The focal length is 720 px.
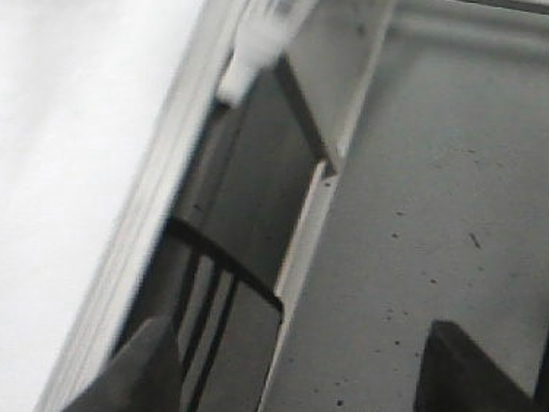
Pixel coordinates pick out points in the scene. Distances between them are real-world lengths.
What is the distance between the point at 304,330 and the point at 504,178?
1.288ft

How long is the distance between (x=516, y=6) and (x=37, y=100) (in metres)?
1.032

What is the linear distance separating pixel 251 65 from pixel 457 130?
40.25 inches

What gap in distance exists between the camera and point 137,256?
30.9 centimetres

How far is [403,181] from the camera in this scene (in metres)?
1.156

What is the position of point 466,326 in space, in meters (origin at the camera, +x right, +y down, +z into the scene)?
(0.284, 0.177, 1.068)

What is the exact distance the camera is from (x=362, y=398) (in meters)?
1.070

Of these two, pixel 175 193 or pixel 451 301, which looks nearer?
pixel 175 193

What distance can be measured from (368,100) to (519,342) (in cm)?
45.5

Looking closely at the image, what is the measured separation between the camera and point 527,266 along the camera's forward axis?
1.074 m

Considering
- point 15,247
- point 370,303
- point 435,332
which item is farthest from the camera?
point 370,303

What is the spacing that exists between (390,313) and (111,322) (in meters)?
0.840

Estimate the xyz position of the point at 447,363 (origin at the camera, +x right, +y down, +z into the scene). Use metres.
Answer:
(0.024, 0.021, 0.099)

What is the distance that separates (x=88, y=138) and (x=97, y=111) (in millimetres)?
12

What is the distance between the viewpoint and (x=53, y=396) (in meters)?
0.293

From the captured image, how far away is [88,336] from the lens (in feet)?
0.983

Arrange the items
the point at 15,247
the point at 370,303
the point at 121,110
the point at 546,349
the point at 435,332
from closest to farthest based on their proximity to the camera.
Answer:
the point at 435,332 → the point at 15,247 → the point at 121,110 → the point at 546,349 → the point at 370,303

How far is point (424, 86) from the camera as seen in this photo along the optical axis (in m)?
1.198

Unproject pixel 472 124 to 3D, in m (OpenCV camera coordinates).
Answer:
(0.323, -0.132, 1.161)

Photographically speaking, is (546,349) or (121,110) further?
(546,349)

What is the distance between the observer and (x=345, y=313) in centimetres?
111.3

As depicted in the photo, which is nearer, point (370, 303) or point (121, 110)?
point (121, 110)

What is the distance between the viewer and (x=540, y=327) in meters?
1.043
